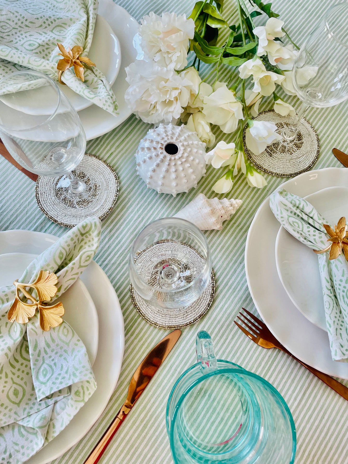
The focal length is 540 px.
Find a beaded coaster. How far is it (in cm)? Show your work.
Pixel: (178, 312)
Edges: (164, 239), (178, 327)
Apparent size = √((178 − 164)² + (327 − 239)²) = 89 px
Physical size ≈ 9.8 cm
Depth = focal length × physical size / apparent size = 540 × 9.8 / 89 = 59.5 cm
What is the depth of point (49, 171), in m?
0.568
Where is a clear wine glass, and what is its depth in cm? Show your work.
Pixel: (170, 263)
Edges: (166, 308), (174, 217)
Apparent size = √((174 − 166)² + (308 − 217)²) = 91 px
Physical size ≈ 10.0 cm
Depth = focal length × physical size / apparent size = 540 × 10.0 / 91 = 59.3 cm
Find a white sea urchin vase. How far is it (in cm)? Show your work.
Pixel: (170, 159)
Edges: (135, 155), (205, 162)
Apparent size = √((205 − 135)² + (162 − 155)²) = 70 px
Physical size ≈ 7.9 cm
Depth = focal length × physical size / apparent size = 540 × 7.9 / 70 = 60.9 cm
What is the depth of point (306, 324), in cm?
58.2
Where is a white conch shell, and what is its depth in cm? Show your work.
Pixel: (208, 211)
Edges: (173, 216), (240, 205)
Apparent size = √((240 − 173)² + (216 − 205)²) = 68 px
Physical size ≈ 7.7 cm
Depth = focal length × physical size / apparent size = 540 × 7.7 / 68 = 61.1 cm
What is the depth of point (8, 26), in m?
0.628
